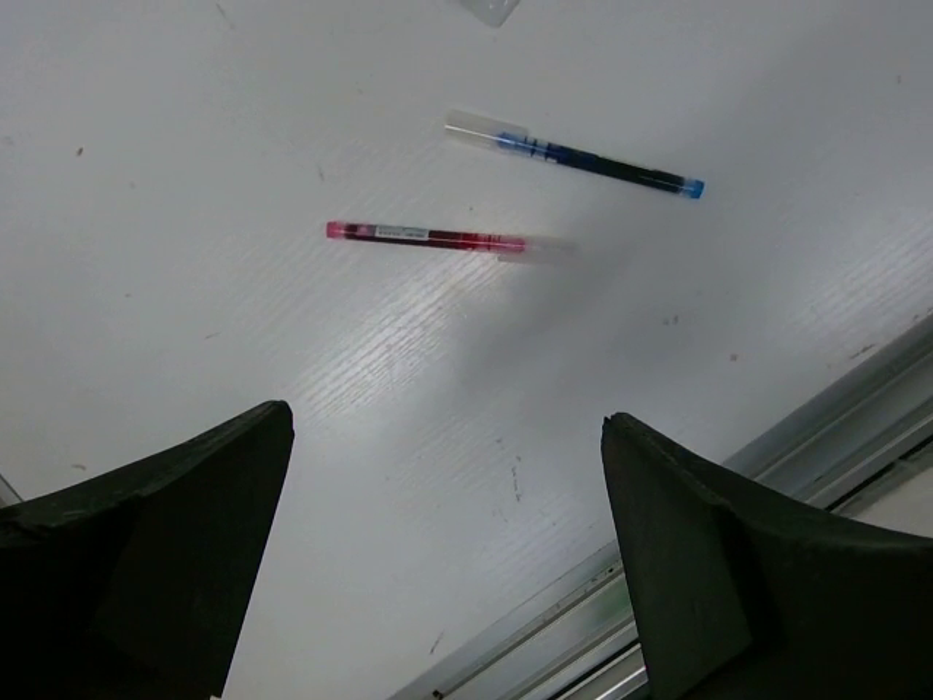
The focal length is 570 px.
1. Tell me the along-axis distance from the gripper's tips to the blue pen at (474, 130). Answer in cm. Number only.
21.1
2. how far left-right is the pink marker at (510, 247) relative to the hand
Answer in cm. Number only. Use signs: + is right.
2.9
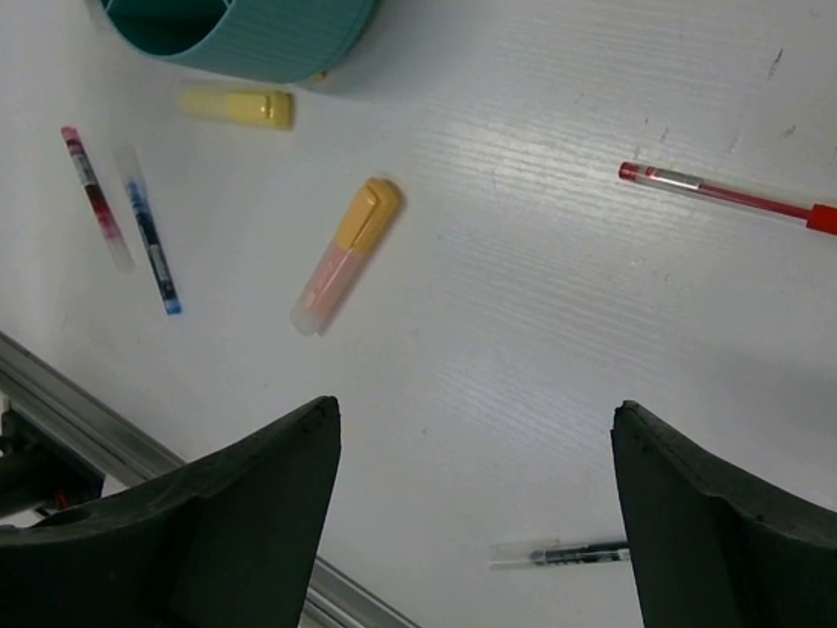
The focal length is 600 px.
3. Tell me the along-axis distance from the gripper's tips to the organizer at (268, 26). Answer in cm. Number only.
21.3
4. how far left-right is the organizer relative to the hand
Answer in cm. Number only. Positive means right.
-10.5
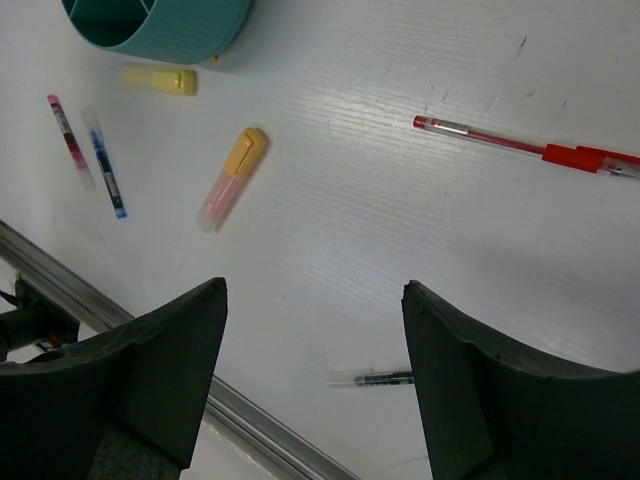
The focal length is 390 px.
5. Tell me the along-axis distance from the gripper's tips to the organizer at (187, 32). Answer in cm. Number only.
21.7
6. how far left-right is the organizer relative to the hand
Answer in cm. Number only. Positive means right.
-10.0
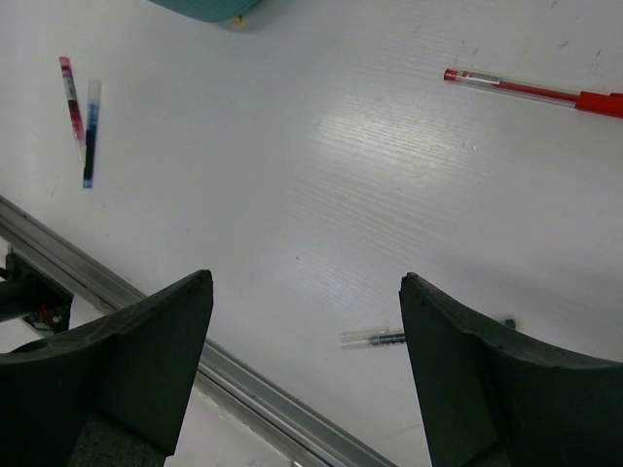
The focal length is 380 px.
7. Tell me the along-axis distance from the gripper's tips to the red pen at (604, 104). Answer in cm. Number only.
12.0
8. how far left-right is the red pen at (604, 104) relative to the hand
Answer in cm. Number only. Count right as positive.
17.3
